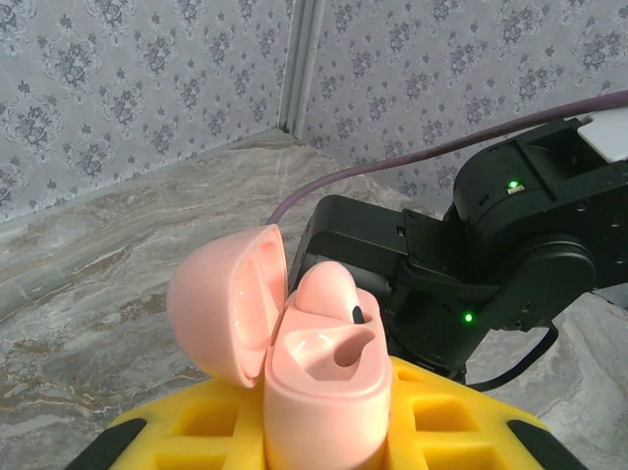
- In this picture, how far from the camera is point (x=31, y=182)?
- Roughly 48.3 centimeters
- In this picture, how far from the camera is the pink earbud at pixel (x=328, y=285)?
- Roughly 7.6 centimeters
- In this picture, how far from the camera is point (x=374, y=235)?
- Roughly 19.2 centimeters
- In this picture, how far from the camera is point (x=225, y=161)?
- Roughly 66.4 centimeters
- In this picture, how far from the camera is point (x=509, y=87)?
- Roughly 59.0 centimeters
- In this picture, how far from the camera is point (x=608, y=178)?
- Roughly 14.8 centimeters
